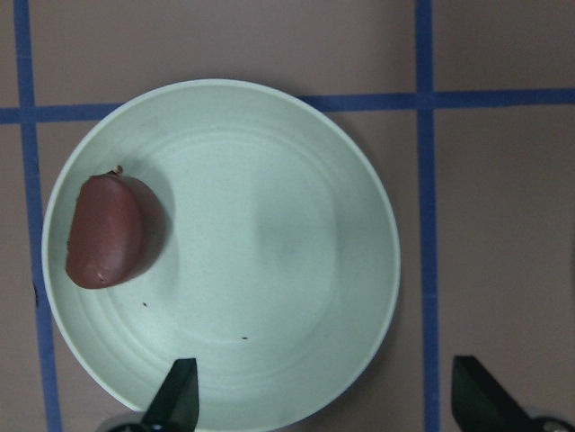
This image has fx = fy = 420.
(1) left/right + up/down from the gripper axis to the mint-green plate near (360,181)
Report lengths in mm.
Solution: 27 to the right, 70 up
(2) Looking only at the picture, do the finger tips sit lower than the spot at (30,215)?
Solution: yes
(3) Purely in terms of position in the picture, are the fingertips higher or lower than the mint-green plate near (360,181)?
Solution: lower
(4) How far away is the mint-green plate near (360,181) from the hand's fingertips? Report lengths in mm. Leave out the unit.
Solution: 108
